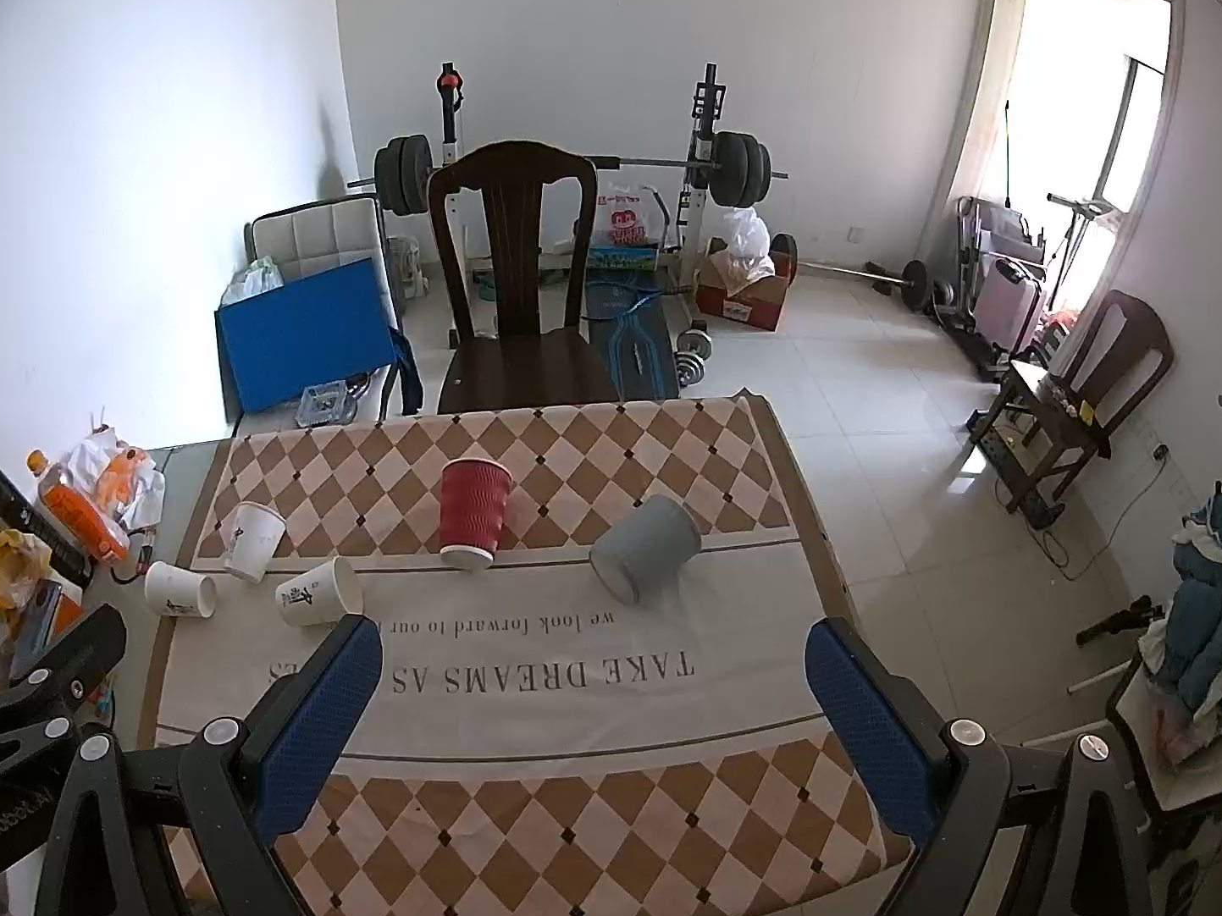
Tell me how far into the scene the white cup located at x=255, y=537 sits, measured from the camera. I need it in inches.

I'd estimate 21.7 in.

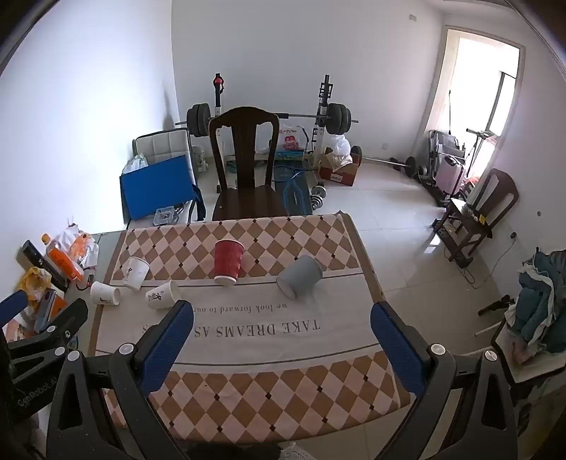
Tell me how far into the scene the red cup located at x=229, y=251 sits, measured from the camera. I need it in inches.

I'd estimate 23.4 in.

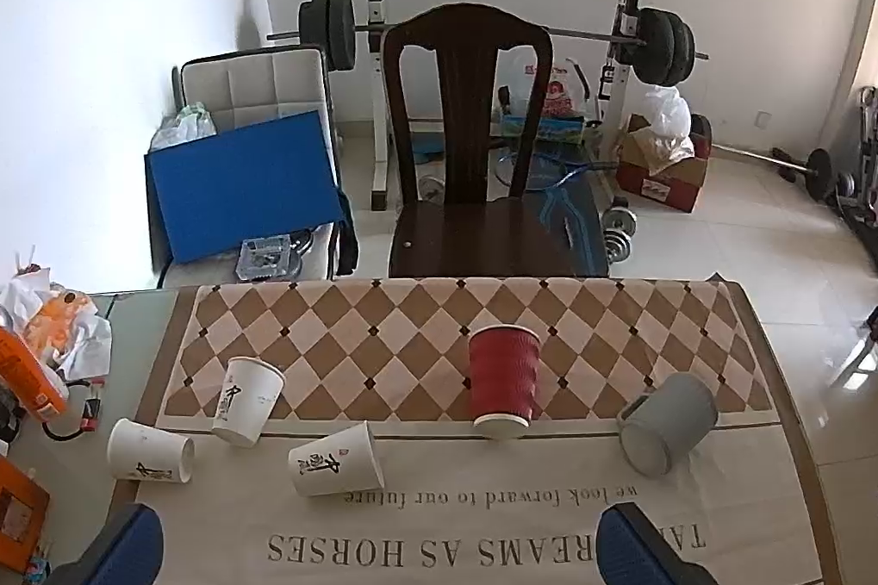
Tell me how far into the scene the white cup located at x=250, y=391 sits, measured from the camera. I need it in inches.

I'd estimate 23.3 in.

